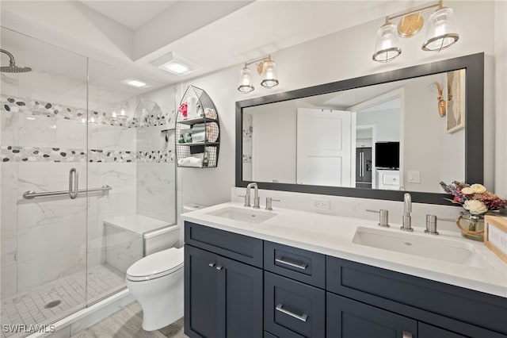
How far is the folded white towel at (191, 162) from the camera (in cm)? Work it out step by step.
Edges: (177, 161), (202, 162)
Actual size ≈ 25.8 cm
Size in the image = sqrt((202 - 177)^2 + (162 - 161)^2) = 25 px
Focal length ≈ 210 px
Distance = focal length * actual size / size in the image = 210 * 25.8 / 25 = 216.7 cm
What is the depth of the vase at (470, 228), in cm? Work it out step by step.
Edges: (466, 211), (466, 238)
Actual size ≈ 12.9 cm
Size in the image = 238 - 211 = 27 px
Distance = focal length * actual size / size in the image = 210 * 12.9 / 27 = 100.3 cm
